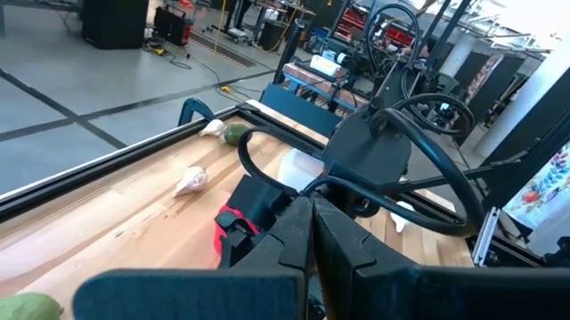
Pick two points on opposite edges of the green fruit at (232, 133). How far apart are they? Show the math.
Real size ≈ 5.8 cm
Endpoints: (226, 142), (240, 124)
Size in pixels = √((240 - 226)² + (142 - 124)²) = 23 px
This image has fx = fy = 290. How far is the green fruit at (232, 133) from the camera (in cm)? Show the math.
Depth = focal length · real size / size in pixels = 290 · 5.8 / 23 = 73.1 cm
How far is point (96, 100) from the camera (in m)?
2.287
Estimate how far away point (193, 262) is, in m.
0.405
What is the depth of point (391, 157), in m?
0.224
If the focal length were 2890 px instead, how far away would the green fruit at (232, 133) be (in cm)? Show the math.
Depth = focal length · real size / size in pixels = 2890 · 5.8 / 23 = 728.8 cm
